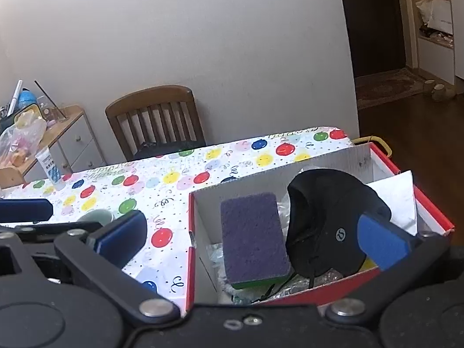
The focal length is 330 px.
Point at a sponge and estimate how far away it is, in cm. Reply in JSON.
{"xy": [257, 259], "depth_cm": 33.1}
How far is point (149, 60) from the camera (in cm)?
134.9
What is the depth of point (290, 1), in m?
1.29
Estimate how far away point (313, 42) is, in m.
1.37
